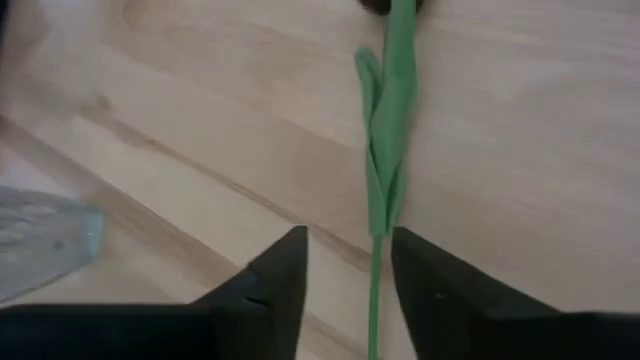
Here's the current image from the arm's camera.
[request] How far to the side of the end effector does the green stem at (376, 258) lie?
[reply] 0.017 metres to the right
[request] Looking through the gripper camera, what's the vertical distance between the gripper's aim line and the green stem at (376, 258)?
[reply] 0.040 metres down
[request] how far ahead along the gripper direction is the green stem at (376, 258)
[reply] 0.046 metres
